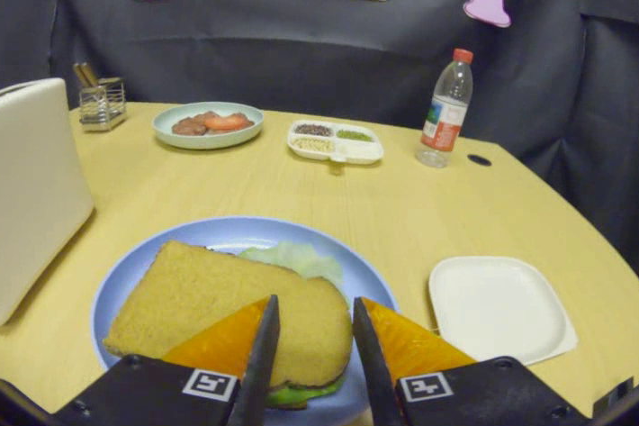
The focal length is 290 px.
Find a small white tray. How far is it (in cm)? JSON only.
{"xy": [351, 151], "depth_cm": 47.0}
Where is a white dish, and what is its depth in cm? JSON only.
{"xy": [499, 311], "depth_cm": 19.6}
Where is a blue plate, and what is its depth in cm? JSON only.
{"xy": [231, 234], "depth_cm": 23.6}
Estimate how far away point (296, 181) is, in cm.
38.0
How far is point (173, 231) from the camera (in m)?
0.212
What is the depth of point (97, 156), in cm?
35.4
